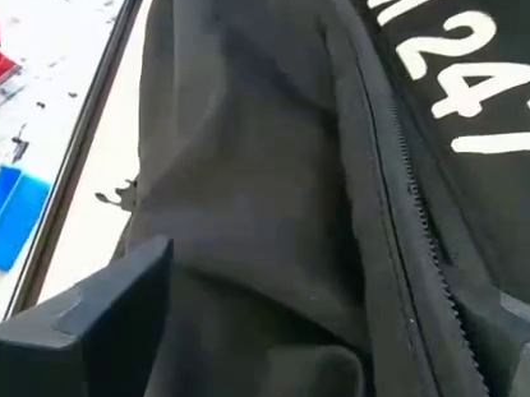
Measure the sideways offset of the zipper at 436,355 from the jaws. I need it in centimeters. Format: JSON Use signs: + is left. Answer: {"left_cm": -2.8}
